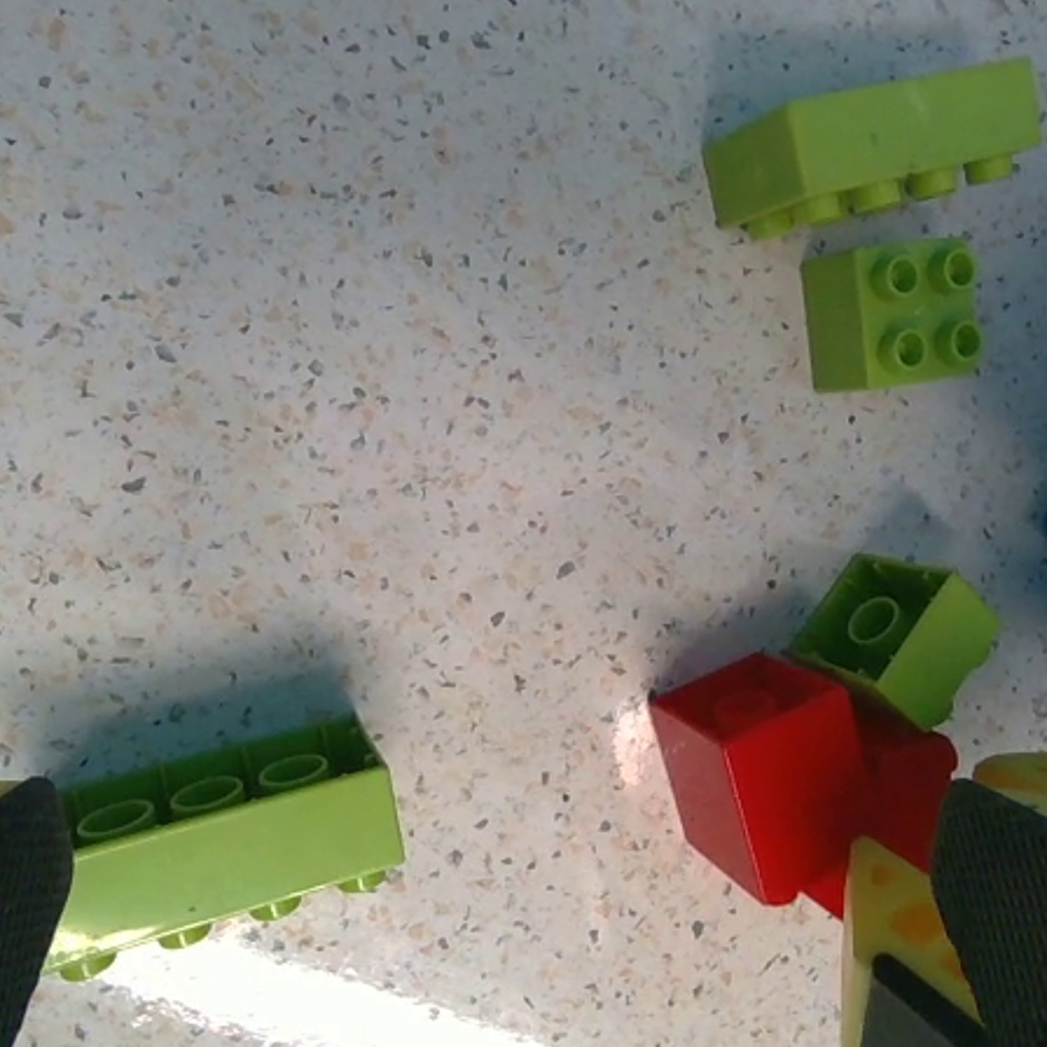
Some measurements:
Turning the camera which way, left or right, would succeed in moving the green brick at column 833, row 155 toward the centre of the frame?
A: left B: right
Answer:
B: right
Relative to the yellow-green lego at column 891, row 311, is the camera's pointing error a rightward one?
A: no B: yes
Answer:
A: no
